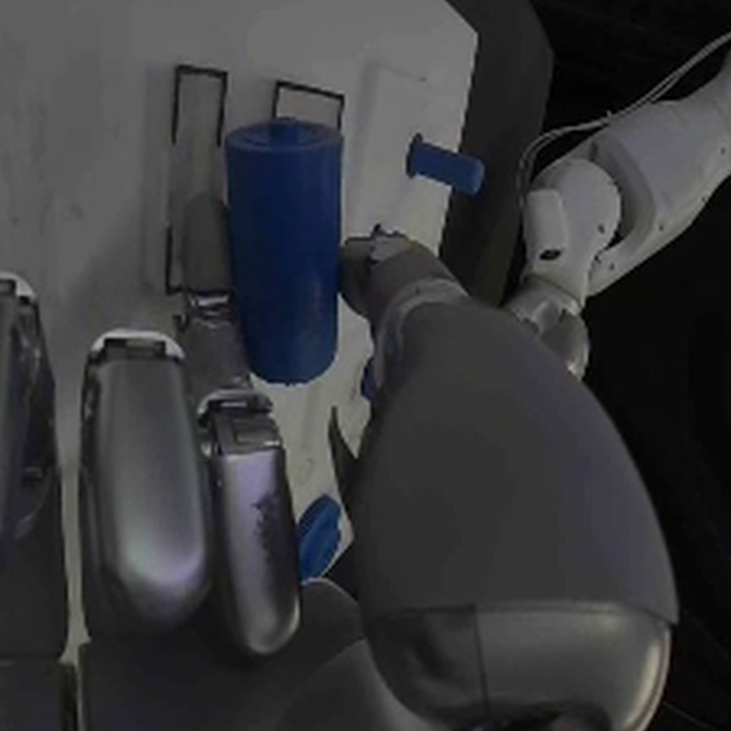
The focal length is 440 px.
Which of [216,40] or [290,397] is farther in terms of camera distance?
[290,397]

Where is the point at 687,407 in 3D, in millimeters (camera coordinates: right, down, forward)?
(690, 81, 808)

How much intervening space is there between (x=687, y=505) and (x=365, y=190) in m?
0.93

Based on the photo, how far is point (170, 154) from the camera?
0.12 m

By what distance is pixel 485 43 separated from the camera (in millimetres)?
315

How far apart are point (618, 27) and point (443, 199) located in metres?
1.29

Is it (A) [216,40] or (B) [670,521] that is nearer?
(A) [216,40]

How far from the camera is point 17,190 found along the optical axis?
0.08m

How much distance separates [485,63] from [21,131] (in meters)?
0.35

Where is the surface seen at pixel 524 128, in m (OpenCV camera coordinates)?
(0.207, -0.235, 0.506)

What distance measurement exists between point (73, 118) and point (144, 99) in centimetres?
2.2

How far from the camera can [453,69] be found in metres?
0.27

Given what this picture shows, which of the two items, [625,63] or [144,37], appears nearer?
[144,37]

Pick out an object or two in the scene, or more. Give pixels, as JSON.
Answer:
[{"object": "blue cylinder", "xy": [287, 245]}]

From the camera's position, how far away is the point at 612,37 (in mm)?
1103

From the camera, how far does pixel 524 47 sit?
0.42 meters

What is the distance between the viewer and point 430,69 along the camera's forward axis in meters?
0.24

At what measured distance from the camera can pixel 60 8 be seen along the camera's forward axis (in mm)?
74
